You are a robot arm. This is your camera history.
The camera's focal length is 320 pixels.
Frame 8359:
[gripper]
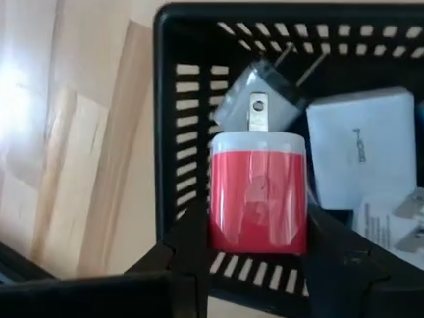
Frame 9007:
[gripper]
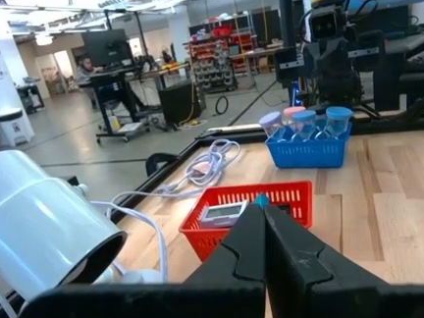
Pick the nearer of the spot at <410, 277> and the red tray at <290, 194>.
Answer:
spot at <410, 277>
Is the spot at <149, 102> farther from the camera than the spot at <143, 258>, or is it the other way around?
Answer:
spot at <149, 102>
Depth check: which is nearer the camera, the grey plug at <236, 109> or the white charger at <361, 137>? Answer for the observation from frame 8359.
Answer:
white charger
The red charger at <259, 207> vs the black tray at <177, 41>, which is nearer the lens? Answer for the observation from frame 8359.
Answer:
red charger
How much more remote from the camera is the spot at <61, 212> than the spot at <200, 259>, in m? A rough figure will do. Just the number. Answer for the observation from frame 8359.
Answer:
0.16
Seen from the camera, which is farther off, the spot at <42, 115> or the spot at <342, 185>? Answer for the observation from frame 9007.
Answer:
spot at <42, 115>
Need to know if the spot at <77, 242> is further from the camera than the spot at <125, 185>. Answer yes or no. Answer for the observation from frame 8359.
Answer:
yes
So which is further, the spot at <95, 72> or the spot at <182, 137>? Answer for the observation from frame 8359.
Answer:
spot at <95, 72>
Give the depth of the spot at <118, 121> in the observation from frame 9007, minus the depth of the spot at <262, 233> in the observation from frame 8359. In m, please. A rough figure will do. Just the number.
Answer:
4.54
